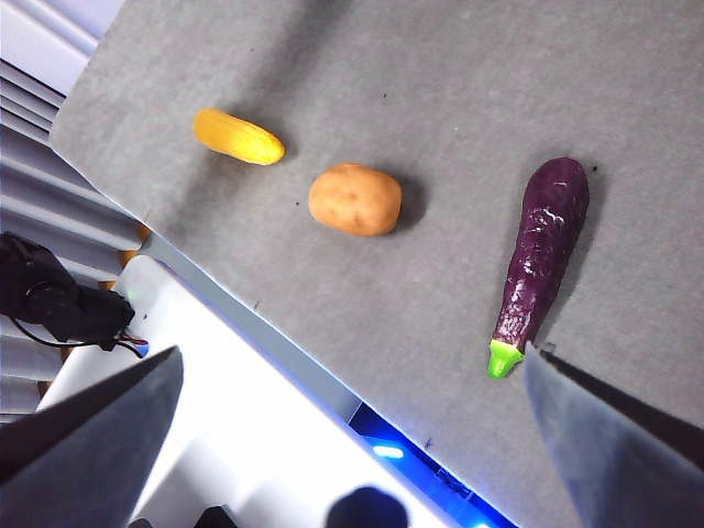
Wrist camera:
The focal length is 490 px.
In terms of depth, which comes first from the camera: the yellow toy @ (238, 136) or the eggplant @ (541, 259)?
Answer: the eggplant
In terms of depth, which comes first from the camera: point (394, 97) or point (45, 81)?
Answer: point (394, 97)
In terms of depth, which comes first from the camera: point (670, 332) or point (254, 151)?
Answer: point (670, 332)
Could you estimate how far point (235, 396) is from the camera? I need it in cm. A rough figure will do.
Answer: approximately 49 centimetres
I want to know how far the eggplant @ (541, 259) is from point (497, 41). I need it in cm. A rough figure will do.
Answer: approximately 22 centimetres
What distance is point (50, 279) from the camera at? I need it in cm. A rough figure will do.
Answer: approximately 47 centimetres
